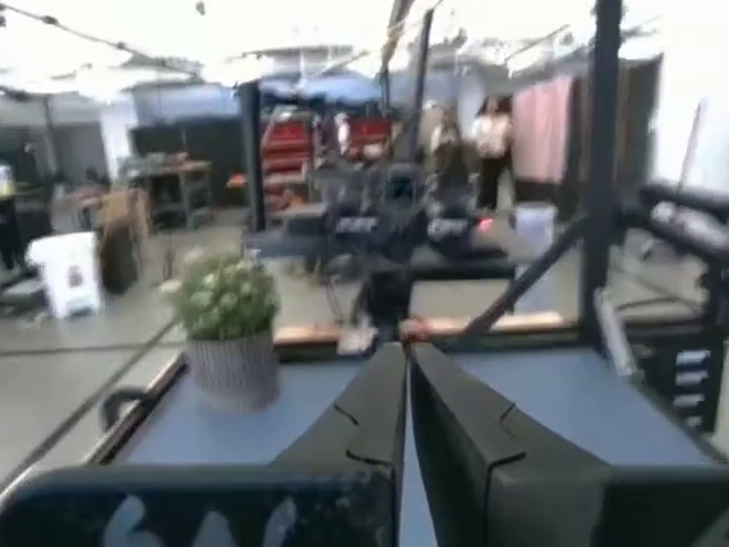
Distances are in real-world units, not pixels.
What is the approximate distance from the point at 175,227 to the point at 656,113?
437.4 centimetres

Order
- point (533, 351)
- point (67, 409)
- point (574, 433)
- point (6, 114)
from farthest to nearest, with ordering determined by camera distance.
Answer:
point (6, 114)
point (67, 409)
point (533, 351)
point (574, 433)

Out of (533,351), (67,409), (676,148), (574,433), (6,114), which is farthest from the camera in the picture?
(6,114)

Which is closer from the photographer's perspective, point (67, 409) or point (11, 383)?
point (67, 409)

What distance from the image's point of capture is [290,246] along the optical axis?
1.295 metres

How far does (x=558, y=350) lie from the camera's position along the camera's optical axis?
2.794 feet

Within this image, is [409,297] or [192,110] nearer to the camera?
[409,297]

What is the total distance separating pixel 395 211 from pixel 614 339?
1.371 ft

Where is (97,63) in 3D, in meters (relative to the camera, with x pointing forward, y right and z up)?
(4.438, -2.423, 1.911)

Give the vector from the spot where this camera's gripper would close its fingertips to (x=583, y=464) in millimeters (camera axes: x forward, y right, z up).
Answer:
(-53, 16, -2)

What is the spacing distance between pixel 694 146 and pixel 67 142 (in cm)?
536.4

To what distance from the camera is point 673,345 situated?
845mm

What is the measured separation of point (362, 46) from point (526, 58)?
139.5 cm

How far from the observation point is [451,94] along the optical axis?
4.268 meters

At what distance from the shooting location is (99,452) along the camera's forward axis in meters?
0.615

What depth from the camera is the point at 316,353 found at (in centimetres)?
87.0

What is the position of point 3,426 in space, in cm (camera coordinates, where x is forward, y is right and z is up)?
(235.3, -175.5, -74.3)

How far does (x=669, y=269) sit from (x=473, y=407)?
14.506 ft

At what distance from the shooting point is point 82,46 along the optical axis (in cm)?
414.6

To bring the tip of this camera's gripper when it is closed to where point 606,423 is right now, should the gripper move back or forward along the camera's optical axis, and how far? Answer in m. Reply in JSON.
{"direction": "forward", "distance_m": 0.525}

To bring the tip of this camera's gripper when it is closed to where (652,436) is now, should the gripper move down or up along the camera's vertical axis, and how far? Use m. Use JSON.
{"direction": "down", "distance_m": 0.181}

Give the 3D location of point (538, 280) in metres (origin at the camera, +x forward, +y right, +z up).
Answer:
(0.828, 0.293, -0.012)

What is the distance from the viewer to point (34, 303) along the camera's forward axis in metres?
3.910

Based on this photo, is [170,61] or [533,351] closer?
[533,351]

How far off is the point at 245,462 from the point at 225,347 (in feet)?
0.530

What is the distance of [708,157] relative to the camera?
3.774m

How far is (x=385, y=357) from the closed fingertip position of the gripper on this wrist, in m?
0.014
